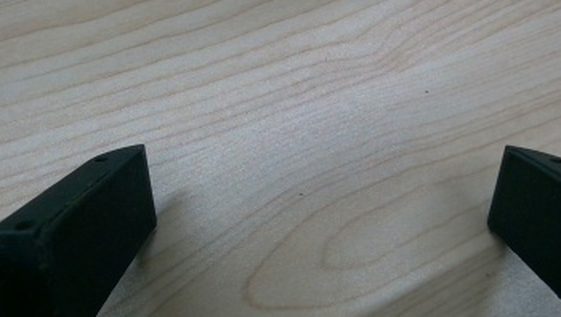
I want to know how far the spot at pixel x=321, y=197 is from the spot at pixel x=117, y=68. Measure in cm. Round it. 9
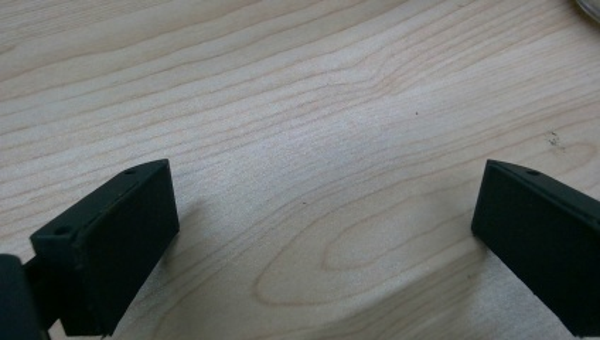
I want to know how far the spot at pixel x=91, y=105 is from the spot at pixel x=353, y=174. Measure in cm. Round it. 11
